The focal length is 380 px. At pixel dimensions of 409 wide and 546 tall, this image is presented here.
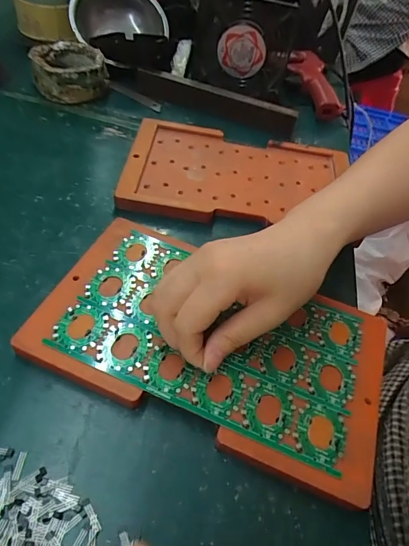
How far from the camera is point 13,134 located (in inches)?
16.19

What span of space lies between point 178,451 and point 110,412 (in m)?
0.050

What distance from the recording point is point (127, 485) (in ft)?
0.728

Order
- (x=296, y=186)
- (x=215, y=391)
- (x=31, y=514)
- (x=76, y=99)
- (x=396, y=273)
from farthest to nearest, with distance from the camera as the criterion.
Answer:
(x=396, y=273) → (x=76, y=99) → (x=296, y=186) → (x=215, y=391) → (x=31, y=514)

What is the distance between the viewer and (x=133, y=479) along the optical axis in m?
0.224

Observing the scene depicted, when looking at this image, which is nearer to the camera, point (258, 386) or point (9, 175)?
point (258, 386)

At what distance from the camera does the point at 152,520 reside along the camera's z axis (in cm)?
21.3

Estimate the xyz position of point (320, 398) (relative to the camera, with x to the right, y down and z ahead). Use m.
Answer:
(0.077, 0.083, 0.255)

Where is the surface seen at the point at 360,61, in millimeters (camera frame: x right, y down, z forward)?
(504, -683, 1243)

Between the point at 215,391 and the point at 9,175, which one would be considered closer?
the point at 215,391

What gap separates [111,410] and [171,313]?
2.96 inches

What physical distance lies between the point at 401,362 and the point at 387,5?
4.274ft

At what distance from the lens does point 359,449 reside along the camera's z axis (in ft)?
0.776

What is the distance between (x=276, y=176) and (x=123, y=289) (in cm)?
22.0

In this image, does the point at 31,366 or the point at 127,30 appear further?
the point at 127,30

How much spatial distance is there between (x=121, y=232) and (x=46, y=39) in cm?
38.2

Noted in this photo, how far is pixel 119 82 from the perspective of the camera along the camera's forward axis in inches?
19.76

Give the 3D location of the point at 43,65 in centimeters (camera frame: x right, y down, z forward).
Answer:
(-18.2, -23.3, 43.3)

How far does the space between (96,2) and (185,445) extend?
0.554 m

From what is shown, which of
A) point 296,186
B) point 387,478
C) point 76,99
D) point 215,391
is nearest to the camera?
point 215,391

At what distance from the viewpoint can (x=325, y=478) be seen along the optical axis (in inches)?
8.81

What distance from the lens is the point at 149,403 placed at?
0.252m

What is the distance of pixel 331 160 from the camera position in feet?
1.440
